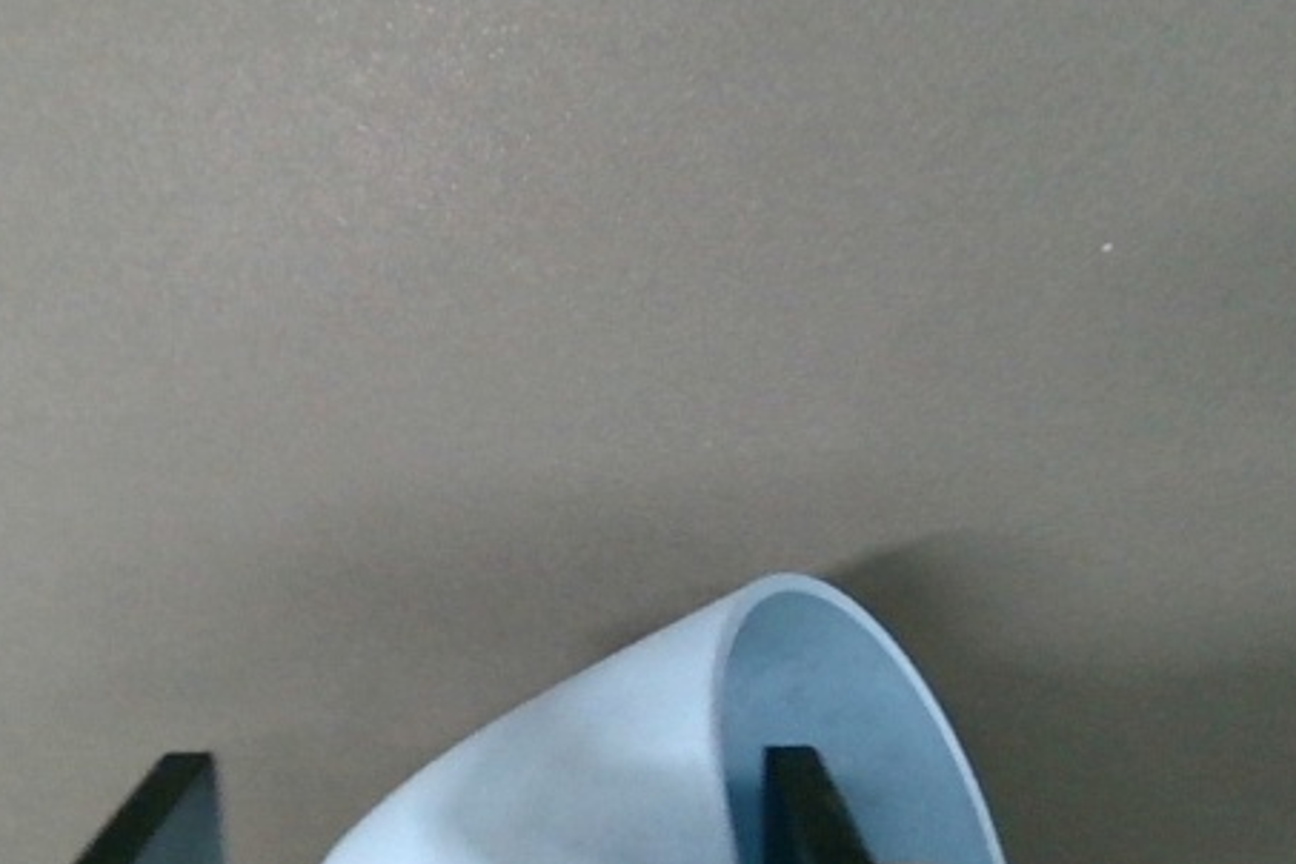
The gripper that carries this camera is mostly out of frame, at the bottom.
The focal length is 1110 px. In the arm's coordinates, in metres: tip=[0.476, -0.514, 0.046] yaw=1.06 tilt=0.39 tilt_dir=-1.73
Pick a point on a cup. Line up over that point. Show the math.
Cup: at (582, 859)
Where the gripper would land: (494, 834)
Offset right in the picture ≈ 0.020 m
Offset up in the picture ≈ 0.010 m (as if seen from straight overhead; perspective puts the point's pixel below the landing spot)
Picture right, in the arm's axes = (cos(yaw), sin(yaw)) = (cos(1.06), sin(1.06)) = (0.489, 0.872)
Picture up, in the arm's axes = (-sin(yaw), cos(yaw)) = (-0.872, 0.489)
Move = offset right × picture right + offset up × picture up = 0.020 × (0.489, 0.872) + 0.010 × (-0.872, 0.489) = (0.001, 0.022) m
New position = tip + move = (0.476, -0.514) + (0.001, 0.022) = (0.477, -0.492) m
Distance to move = √(0.001² + 0.022²) = 0.022 m
Lined up before moving (within 0.02 m)? 0.022 ≥ 0.02, so no
